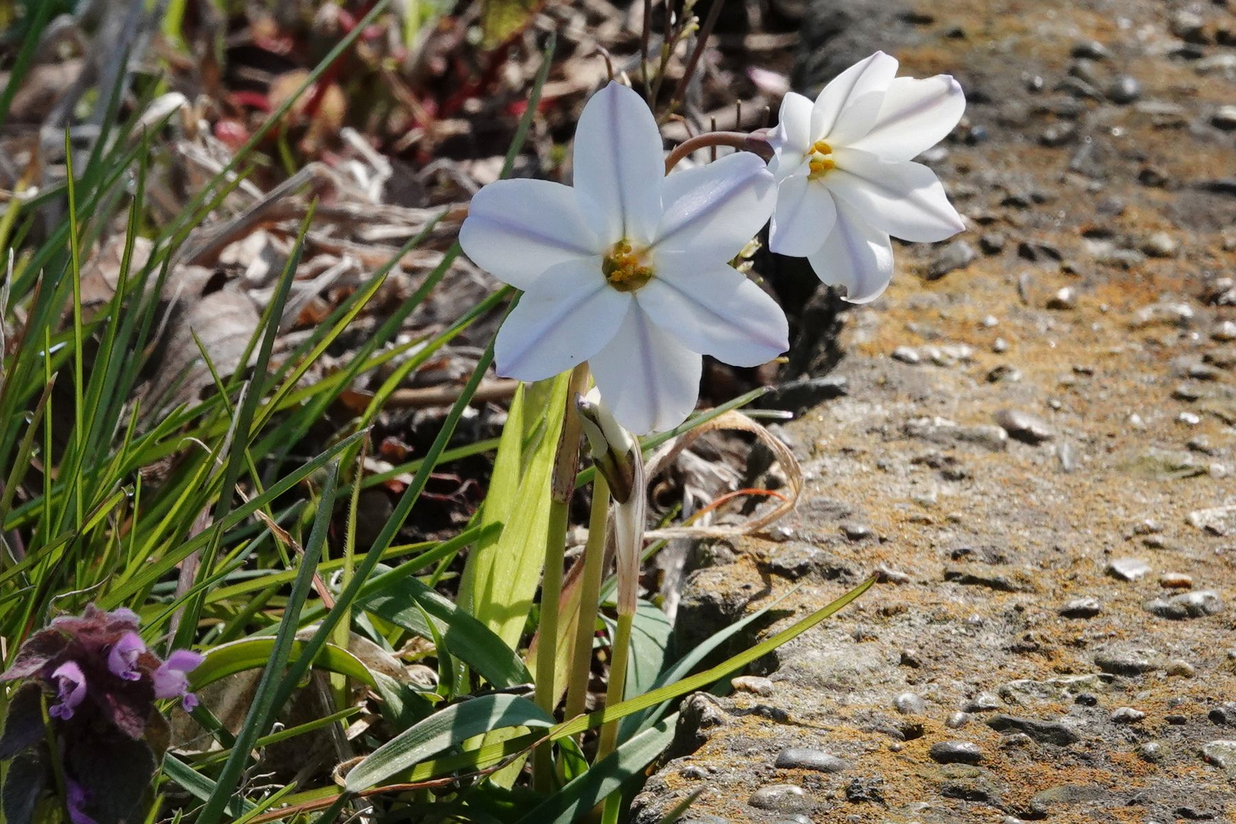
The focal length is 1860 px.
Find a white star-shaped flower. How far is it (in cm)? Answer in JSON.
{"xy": [628, 266], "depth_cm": 25.4}
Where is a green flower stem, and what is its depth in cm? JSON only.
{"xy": [555, 571], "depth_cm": 28.2}
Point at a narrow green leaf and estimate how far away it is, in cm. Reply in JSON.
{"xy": [444, 737], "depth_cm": 27.0}
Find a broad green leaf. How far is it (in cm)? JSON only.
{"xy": [522, 534], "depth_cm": 31.5}
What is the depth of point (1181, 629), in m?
0.32
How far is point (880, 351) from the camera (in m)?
0.40
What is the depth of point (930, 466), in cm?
36.5
